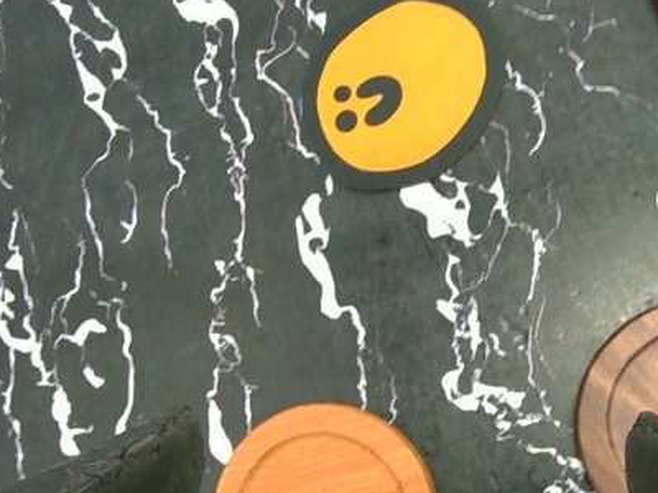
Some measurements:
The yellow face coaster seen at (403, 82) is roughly 85 mm across.
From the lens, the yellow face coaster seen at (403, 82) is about 289 mm away.
